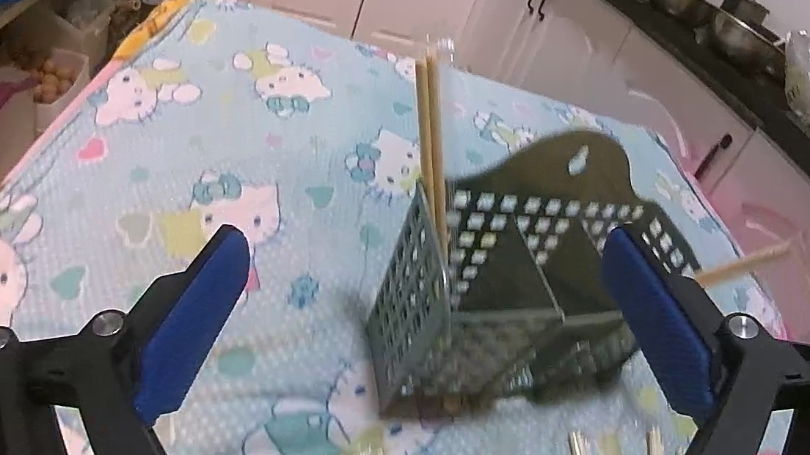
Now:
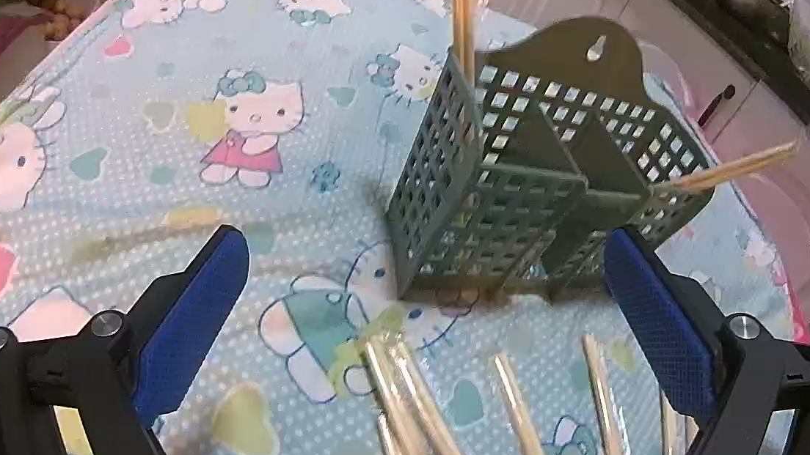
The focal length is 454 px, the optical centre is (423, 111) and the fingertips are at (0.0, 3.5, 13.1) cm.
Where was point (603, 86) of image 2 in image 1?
[586, 193]
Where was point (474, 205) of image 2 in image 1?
[447, 343]
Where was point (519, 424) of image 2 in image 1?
out of view
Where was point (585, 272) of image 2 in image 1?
[572, 372]
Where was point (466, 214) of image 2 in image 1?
[440, 352]
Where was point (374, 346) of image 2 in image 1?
out of view
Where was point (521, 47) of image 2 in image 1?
[495, 170]
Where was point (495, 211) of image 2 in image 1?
[470, 346]
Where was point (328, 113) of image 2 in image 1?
[305, 218]
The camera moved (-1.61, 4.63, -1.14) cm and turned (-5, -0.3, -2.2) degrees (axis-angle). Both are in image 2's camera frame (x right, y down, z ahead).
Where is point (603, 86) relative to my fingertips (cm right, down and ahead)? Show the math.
Match in image 1: (586, 193)
Lens distortion: too large to triangulate
Depth by eye ~ 26.6 cm
Right of the camera ~ 11.2 cm
Down from the camera ~ -1.6 cm
Offset = (right, down, depth) - fingertips = (11.2, -1.6, 26.6) - (0.0, 3.5, 13.1) = (11.2, -5.1, 13.5) cm
Between the fingers? no
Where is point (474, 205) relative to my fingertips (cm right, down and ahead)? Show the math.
Match in image 1: (447, 343)
Lens distortion: too large to triangulate
Depth by eye ~ 20.2 cm
Right of the camera = (x - centre x) * depth / focal length = (474 - 423) * 20.2 / 454 = 2.3 cm
Down from the camera = (y - centre y) * depth / focal length = (205 - 111) * 20.2 / 454 = 4.2 cm
Offset = (right, down, depth) - fingertips = (2.3, 4.2, 20.2) - (0.0, 3.5, 13.1) = (2.3, 0.7, 7.1) cm
Between the fingers? no
